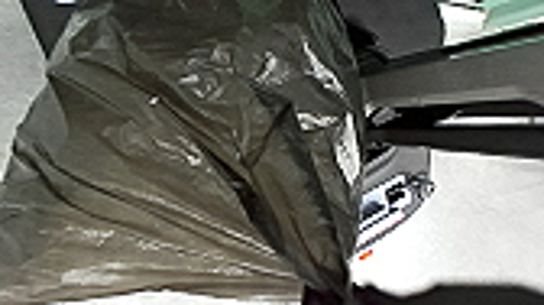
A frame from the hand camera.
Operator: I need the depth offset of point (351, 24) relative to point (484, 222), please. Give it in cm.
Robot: -89.0 cm.
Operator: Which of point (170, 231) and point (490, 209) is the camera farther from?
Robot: Point (490, 209).
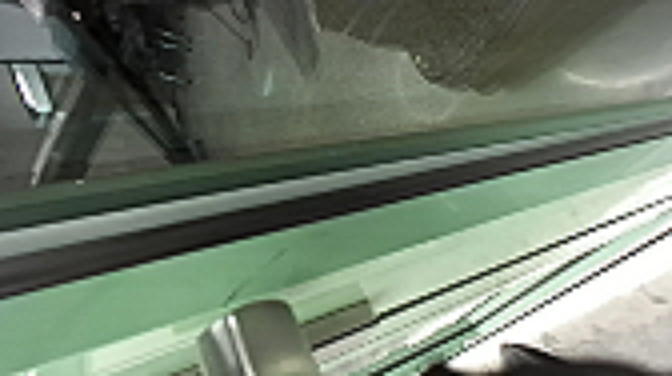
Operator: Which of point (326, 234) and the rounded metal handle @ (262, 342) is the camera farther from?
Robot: Point (326, 234).
